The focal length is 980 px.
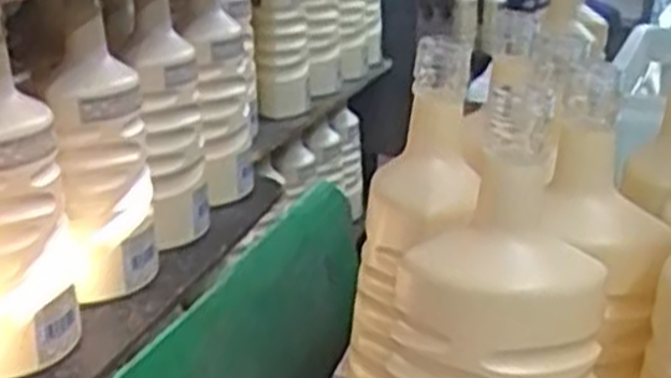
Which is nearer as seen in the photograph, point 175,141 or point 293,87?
point 175,141

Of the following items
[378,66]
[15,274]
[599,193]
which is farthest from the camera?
[378,66]

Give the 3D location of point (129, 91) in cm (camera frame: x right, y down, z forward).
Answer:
(-15.3, -7.3, 72.8)

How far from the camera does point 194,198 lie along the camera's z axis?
0.855 meters

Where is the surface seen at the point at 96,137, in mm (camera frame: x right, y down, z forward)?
(-173, -37, 708)

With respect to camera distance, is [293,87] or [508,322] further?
[293,87]

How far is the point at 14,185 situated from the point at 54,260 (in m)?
0.074

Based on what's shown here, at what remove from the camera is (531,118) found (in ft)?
1.464

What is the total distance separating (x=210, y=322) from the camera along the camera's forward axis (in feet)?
2.611

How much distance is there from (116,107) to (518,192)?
0.361 metres

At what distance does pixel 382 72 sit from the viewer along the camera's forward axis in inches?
52.31

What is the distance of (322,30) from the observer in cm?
117.3

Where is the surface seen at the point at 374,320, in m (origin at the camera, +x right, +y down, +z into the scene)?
(0.023, 0.076, 0.572)

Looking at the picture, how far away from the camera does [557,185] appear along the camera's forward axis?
1.691 ft

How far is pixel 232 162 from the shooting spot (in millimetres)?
918

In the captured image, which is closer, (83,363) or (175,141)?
(83,363)

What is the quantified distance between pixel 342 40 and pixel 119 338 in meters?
0.602

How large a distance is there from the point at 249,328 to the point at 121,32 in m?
0.269

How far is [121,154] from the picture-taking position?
723mm

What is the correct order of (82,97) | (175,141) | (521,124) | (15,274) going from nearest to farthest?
1. (521,124)
2. (15,274)
3. (82,97)
4. (175,141)

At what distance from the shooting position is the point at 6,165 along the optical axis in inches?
23.61

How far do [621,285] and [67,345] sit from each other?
37.5 cm

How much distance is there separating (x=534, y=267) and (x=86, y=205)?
1.221ft
